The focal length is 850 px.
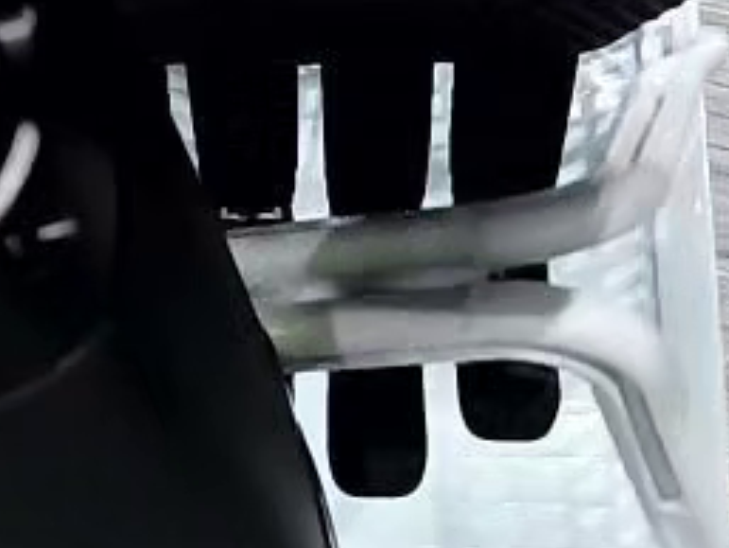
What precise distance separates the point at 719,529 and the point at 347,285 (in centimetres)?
8.6

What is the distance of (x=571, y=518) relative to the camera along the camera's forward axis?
38.2 cm

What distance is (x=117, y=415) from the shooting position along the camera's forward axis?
63 mm

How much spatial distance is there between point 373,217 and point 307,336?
0.015 m

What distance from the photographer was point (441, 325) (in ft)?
0.307

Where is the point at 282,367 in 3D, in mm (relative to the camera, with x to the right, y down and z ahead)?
(-9, 10, 89)

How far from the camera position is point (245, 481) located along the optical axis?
0.247ft

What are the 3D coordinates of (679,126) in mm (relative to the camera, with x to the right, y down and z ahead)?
(49, -23, 138)

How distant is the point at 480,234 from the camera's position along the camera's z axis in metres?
0.093

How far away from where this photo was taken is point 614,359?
0.096 metres

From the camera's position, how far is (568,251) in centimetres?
9.5

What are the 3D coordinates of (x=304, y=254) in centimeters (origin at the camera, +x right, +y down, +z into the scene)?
(-0.7, -0.2, 9.3)

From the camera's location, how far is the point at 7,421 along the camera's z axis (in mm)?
58

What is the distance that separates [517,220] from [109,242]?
4.8cm

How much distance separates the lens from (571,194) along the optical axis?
9.4 centimetres

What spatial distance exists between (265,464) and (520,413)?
66 mm
